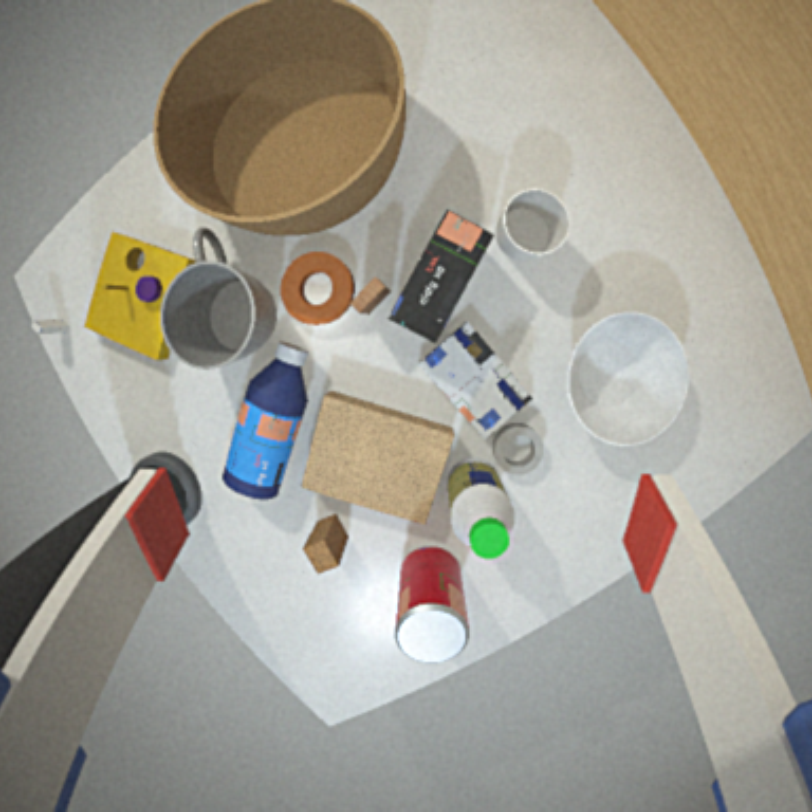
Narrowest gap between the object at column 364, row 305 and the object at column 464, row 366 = 6.7 cm
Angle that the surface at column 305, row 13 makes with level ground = 89 deg
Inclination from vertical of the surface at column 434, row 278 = 90 deg
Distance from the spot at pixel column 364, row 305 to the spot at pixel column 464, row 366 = 11.5 cm
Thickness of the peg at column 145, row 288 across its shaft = 2.6 cm
